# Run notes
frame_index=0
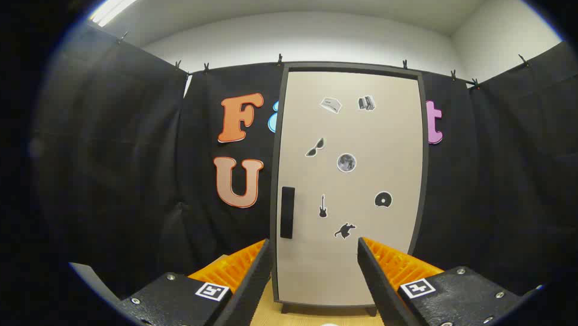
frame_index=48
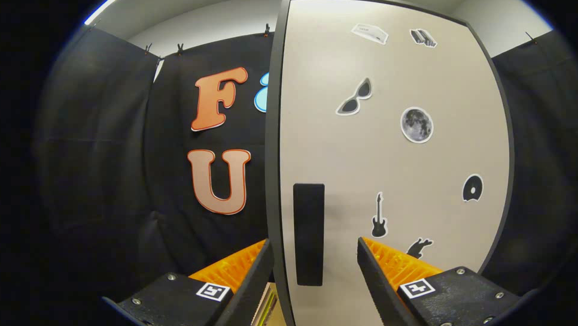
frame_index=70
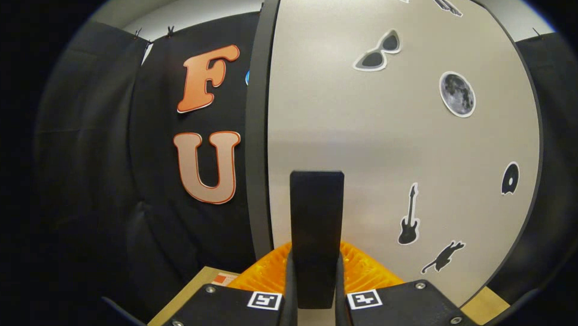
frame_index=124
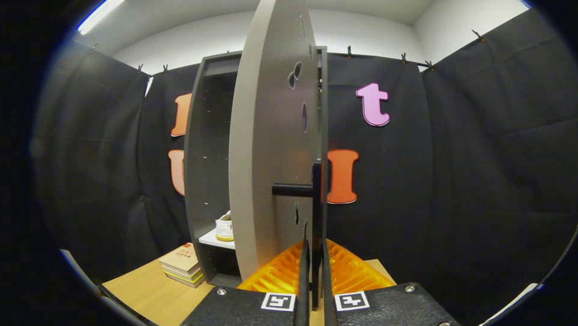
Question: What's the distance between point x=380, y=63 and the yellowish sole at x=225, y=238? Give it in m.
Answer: 1.25

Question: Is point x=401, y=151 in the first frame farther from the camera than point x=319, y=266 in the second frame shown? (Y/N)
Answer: Y

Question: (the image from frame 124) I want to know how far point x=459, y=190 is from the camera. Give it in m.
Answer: 0.71

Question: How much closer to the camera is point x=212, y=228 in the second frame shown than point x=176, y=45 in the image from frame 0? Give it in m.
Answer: 0.64

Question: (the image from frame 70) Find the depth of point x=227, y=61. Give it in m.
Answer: 0.68

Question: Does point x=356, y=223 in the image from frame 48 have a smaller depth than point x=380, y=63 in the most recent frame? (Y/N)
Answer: Y

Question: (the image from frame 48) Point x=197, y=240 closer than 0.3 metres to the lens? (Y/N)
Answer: N

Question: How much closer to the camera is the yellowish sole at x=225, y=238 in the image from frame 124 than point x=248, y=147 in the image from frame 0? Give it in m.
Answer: 0.77

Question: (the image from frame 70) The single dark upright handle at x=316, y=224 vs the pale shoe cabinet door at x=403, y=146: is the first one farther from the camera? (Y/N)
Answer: N

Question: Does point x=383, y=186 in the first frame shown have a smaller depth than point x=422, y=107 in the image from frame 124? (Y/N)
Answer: Y

